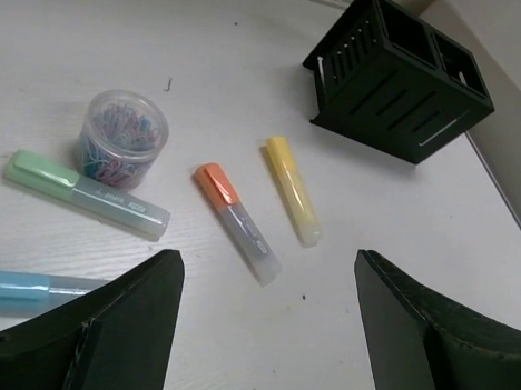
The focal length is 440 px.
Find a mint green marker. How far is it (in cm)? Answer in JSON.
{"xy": [30, 170], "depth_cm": 30.2}
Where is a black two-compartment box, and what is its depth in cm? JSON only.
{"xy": [401, 88], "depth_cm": 48.8}
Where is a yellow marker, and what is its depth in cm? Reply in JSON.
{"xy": [307, 226], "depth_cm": 43.4}
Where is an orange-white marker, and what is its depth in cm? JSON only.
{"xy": [210, 177], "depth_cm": 38.7}
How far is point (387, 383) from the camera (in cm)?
10.7
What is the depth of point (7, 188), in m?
0.30
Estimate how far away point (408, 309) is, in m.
0.09
